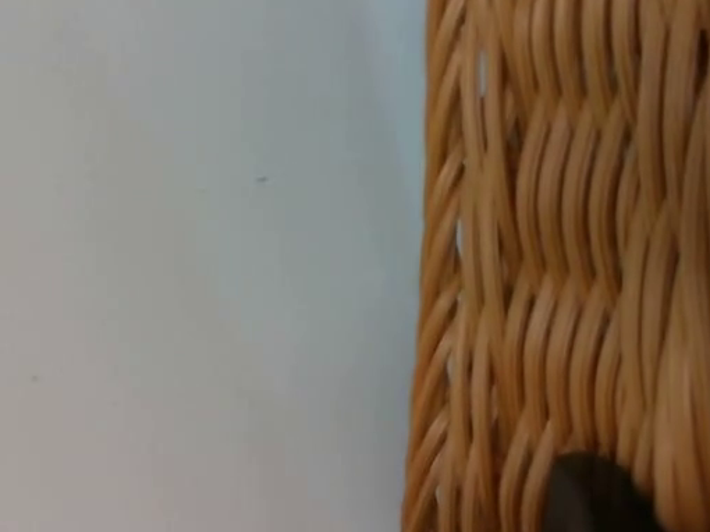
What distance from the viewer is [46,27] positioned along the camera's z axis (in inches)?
9.93

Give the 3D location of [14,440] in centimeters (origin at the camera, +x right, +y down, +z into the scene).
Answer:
(-9.3, 4.8, 23.2)

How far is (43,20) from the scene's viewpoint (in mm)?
252

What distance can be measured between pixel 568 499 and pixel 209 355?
0.187 meters

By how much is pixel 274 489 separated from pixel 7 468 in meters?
0.088

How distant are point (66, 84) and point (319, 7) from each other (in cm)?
11.1

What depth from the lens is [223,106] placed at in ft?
0.953

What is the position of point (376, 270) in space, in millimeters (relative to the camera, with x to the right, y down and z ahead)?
(8, 2, 324)

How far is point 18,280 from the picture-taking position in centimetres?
23.7

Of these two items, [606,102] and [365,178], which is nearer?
[606,102]

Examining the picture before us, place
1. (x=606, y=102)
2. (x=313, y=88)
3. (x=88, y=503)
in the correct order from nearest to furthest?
(x=606, y=102) < (x=88, y=503) < (x=313, y=88)

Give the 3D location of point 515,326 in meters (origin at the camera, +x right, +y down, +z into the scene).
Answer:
(0.024, 0.009, 0.130)

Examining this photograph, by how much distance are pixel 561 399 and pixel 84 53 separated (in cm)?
19.5

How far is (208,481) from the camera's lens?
267 millimetres

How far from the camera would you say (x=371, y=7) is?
0.342m

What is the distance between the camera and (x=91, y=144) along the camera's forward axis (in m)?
0.256

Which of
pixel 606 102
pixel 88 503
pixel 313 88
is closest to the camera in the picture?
pixel 606 102

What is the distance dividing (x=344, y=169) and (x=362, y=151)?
13 millimetres

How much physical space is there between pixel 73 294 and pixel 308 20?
140mm

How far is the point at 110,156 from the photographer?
0.260 metres

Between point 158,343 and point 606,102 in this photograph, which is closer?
point 606,102

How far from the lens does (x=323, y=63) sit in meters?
0.322

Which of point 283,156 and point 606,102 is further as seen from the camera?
point 283,156
